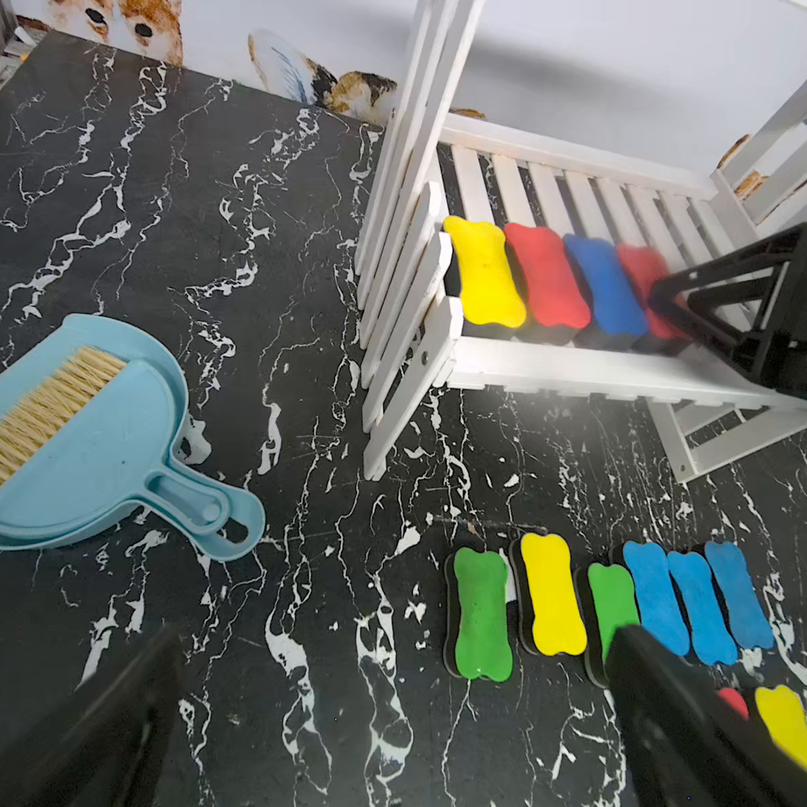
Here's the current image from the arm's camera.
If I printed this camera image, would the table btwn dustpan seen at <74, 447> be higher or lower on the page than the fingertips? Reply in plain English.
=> The table btwn dustpan seen at <74, 447> is higher in the camera image.
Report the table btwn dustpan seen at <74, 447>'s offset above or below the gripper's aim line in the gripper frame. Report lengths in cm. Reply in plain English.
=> It's 6.1 cm down.
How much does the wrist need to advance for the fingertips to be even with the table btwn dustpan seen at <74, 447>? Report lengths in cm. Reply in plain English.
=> About 16.5 cm along the axis.
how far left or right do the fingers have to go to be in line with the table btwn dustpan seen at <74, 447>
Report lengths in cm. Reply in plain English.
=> That's 19.3 cm to the left.
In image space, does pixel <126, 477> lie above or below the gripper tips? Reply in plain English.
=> Pixel <126, 477> appears above the gripper tips in the image.
